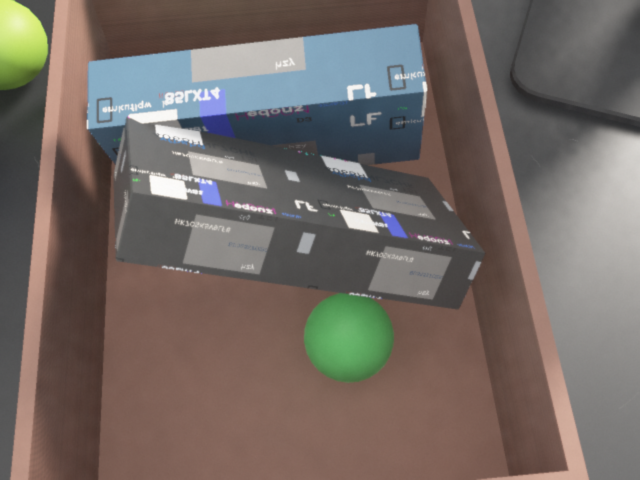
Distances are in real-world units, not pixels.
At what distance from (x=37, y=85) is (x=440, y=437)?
16.01 inches

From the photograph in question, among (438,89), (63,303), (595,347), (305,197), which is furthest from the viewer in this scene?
(438,89)

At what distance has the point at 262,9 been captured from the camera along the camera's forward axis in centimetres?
59.0

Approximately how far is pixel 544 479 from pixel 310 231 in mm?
155

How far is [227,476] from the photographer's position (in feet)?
1.562

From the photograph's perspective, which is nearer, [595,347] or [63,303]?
[63,303]

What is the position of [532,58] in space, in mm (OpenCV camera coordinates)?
(164, -140, 617)

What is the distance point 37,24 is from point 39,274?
26.8 centimetres

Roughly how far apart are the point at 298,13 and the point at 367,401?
292 millimetres

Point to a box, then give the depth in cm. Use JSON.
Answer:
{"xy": [276, 94], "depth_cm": 42.1}

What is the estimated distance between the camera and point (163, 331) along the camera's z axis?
52.1 cm

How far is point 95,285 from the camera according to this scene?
510mm

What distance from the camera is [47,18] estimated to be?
66.0 cm

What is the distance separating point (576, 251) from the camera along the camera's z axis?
547mm

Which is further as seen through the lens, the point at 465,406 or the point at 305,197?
the point at 465,406

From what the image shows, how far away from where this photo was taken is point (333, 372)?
1.545 feet

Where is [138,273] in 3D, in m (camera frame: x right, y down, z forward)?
(-0.123, 0.023, 0.542)

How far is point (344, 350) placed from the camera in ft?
1.513
